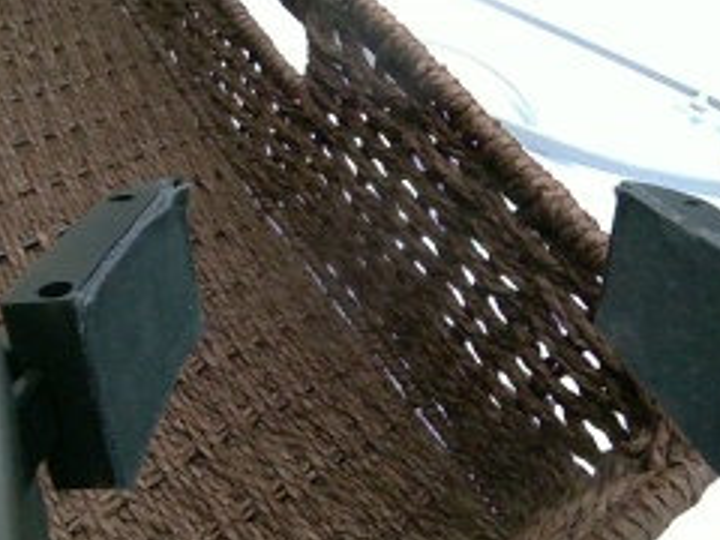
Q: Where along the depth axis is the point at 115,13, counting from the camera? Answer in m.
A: 0.325 m
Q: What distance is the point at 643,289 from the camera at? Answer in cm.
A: 10.3 cm
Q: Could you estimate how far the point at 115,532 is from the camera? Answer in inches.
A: 7.6 in
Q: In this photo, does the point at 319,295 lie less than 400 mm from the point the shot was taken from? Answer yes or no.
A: Yes
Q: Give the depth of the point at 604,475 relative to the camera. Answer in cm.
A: 14.6 cm
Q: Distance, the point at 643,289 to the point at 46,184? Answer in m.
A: 0.236 m
